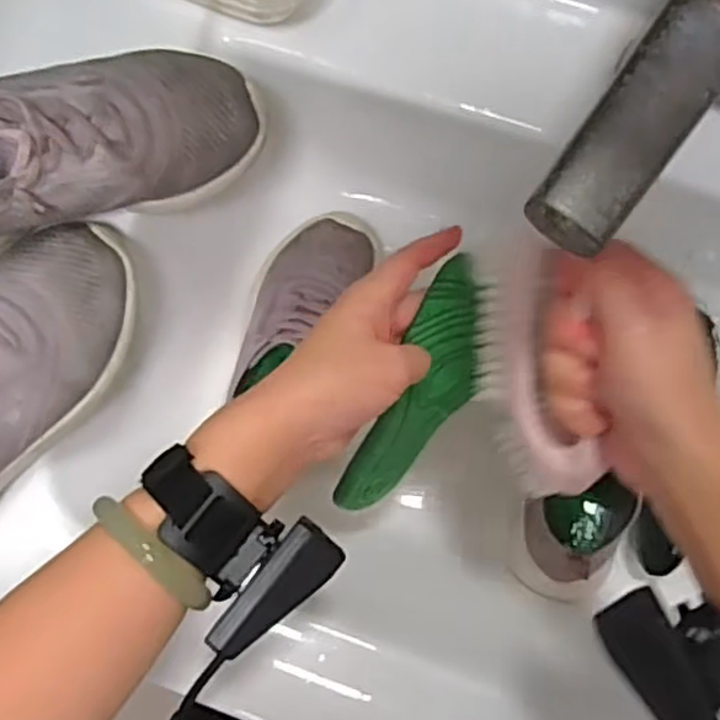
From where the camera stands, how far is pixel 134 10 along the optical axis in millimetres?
479

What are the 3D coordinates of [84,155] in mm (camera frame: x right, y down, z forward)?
(-144, -107, 404)

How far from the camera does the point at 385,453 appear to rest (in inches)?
17.55

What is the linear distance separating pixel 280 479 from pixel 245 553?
0.037m

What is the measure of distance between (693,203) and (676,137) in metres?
0.310

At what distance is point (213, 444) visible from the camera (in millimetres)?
342

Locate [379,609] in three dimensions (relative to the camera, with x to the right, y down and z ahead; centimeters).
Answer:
(1.2, 15.9, 49.6)

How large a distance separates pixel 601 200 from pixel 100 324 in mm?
273

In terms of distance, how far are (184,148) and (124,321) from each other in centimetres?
10.3

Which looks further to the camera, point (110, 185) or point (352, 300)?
point (110, 185)

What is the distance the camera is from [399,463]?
469mm

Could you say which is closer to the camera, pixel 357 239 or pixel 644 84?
pixel 644 84

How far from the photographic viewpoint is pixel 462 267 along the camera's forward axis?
1.401ft

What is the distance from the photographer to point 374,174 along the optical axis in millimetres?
572

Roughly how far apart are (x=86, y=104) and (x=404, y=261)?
0.189 meters

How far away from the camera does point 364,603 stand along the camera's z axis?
500 mm

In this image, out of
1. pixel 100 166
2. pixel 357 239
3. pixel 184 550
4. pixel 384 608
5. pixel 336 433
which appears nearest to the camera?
pixel 184 550

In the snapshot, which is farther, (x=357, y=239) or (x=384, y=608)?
(x=357, y=239)

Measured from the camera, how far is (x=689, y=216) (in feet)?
1.884

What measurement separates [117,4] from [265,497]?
12.89 inches

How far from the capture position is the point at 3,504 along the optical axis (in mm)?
448

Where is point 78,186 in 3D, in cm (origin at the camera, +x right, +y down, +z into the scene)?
(-14.7, -9.1, 40.4)

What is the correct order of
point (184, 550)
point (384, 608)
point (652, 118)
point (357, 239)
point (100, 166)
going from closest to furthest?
point (652, 118)
point (184, 550)
point (100, 166)
point (384, 608)
point (357, 239)
